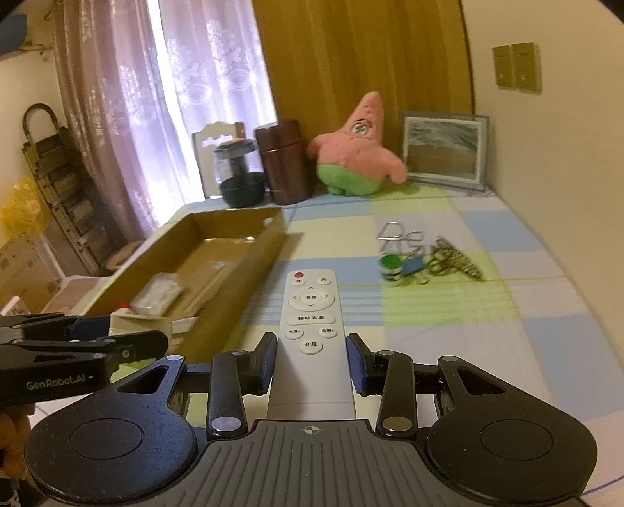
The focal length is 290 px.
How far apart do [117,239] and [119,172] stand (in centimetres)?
61.1

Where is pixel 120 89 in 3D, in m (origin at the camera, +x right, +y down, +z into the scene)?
(-1.225, -1.156, 1.310)

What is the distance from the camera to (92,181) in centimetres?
178.2

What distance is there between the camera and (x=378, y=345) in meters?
0.305

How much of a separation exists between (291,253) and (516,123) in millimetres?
498

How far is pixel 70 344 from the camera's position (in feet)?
0.380

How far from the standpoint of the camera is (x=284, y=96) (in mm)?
626

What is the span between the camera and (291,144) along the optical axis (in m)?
0.618

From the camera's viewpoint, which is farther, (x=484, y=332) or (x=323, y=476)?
(x=484, y=332)

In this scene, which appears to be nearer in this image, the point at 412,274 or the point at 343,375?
the point at 343,375

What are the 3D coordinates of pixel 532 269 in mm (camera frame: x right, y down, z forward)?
(328, 0, 341)

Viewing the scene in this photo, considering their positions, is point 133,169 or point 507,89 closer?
point 507,89

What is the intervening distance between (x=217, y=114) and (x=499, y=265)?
1.594m

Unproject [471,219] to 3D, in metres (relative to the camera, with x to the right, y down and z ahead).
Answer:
(0.300, -0.093, 0.481)

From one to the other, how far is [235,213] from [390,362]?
0.510 m

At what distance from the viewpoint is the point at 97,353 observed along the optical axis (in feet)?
0.409

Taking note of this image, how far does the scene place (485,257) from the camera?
388mm

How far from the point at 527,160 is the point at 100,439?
60.7 centimetres

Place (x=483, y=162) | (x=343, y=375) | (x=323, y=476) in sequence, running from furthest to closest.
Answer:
(x=483, y=162)
(x=343, y=375)
(x=323, y=476)

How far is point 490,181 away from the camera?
57.6 centimetres

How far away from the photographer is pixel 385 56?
1.756 ft

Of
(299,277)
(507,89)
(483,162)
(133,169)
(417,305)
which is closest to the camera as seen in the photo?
(299,277)

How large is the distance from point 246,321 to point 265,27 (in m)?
0.669
